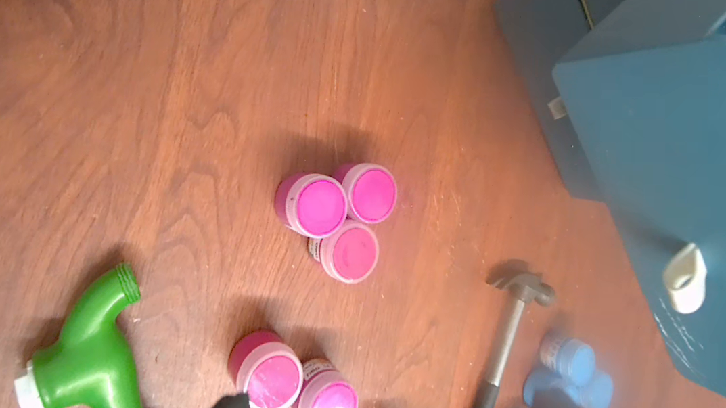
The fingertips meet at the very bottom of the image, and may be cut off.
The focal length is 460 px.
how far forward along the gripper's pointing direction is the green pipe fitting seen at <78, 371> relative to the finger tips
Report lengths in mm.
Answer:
79 millimetres
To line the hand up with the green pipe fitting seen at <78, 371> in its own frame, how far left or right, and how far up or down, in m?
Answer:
Left: 0.144 metres / down: 0.090 metres
